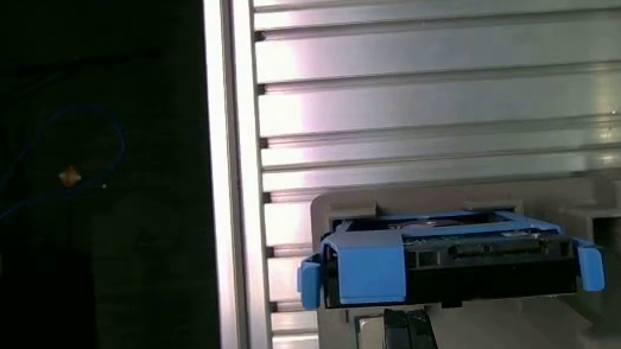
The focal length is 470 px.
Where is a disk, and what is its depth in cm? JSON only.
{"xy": [456, 252], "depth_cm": 18.8}
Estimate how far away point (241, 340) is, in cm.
34.1
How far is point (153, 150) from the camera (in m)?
1.190
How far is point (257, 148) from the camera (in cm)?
34.5
